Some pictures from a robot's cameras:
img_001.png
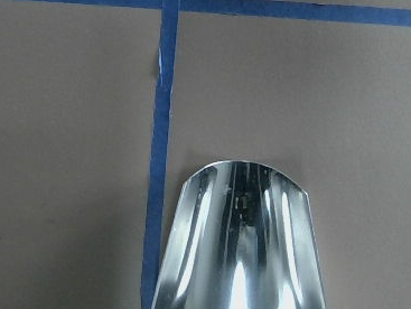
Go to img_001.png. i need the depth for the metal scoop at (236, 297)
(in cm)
30.1 centimetres
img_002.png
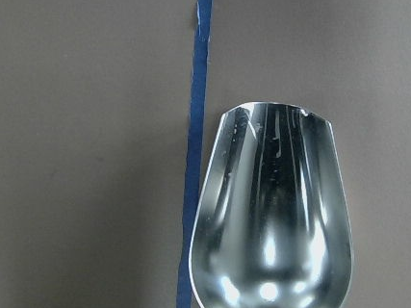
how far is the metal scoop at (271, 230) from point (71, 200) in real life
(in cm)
13.5 centimetres
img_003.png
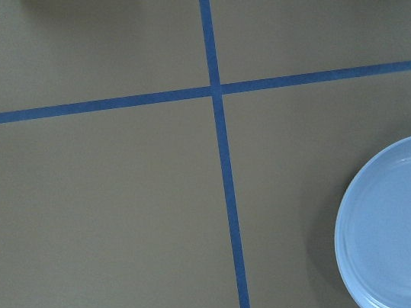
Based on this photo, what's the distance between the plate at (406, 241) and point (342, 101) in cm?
15.7 centimetres
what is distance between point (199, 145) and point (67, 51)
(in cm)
15.6 centimetres
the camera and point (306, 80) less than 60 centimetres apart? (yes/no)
yes
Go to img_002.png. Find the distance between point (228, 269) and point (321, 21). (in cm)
17.7 centimetres
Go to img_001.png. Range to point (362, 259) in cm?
32.4 centimetres
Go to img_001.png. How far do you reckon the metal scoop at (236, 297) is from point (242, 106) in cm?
11.1 centimetres
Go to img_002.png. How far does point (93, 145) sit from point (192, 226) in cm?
8.6 centimetres
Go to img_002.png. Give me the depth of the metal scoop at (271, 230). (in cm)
27.9 centimetres
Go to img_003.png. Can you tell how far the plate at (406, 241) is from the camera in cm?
35.6 centimetres
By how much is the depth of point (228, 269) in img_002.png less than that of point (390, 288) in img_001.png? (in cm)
4.6 centimetres
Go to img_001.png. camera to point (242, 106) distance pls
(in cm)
31.3 centimetres
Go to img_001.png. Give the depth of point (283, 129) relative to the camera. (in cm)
31.5 centimetres
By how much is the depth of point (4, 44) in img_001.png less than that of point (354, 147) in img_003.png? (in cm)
5.1 centimetres
